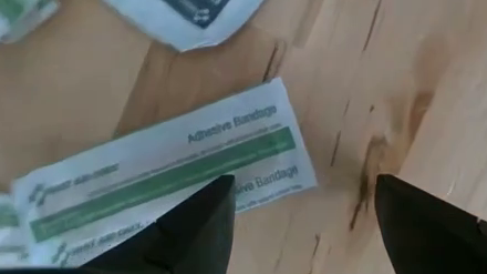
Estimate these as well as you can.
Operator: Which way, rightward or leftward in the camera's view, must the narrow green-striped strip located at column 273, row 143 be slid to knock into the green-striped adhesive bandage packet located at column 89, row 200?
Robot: leftward
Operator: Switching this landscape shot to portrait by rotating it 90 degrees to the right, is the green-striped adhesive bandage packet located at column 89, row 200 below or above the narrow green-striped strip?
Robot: above
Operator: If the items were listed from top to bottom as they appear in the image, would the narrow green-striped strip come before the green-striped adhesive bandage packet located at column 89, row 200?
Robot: yes
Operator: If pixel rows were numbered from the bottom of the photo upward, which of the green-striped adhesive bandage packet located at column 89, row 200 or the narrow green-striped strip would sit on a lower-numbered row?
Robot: the green-striped adhesive bandage packet
